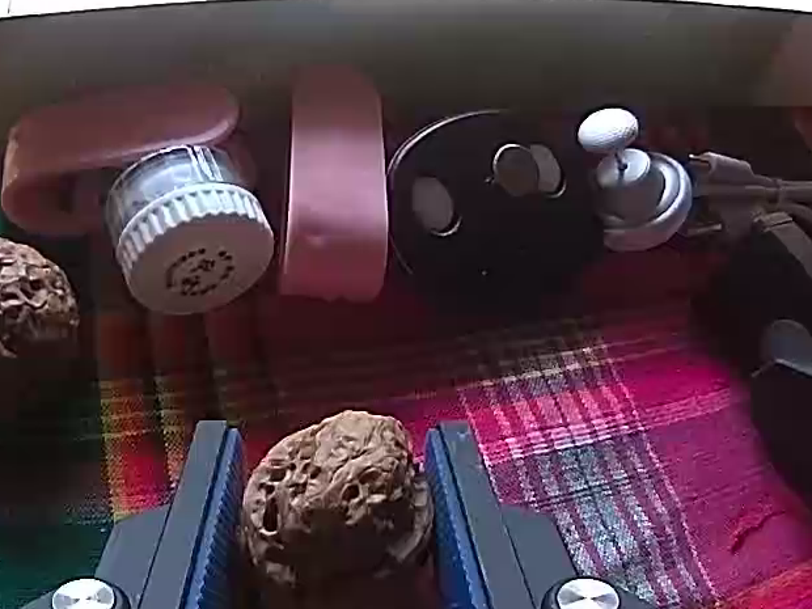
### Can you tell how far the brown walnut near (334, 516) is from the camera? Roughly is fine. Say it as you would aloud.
ninety-seven millimetres

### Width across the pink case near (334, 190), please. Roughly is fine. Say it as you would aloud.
eighteen millimetres

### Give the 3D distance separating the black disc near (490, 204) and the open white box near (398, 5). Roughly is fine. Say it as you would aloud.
forty-five millimetres

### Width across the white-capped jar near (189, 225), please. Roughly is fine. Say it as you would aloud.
twenty-six millimetres

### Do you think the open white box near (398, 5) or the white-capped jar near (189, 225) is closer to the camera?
the white-capped jar

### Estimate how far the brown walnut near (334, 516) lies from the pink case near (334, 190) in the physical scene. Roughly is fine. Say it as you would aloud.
sixty-three millimetres

